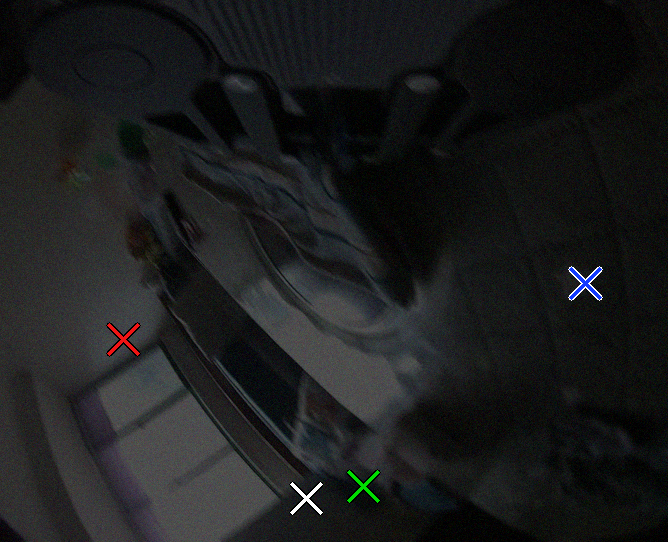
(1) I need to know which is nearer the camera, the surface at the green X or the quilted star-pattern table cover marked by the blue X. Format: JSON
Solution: {"estimate": "quilted star-pattern table cover marked by the blue X"}
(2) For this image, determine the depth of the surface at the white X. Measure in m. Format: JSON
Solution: {"estimate_m": 1.51}
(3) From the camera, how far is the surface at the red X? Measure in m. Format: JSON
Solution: {"estimate_m": 2.51}
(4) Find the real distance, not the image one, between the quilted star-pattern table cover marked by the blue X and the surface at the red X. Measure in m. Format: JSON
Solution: {"estimate_m": 3.29}
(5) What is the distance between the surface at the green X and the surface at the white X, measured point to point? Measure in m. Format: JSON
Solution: {"estimate_m": 0.46}
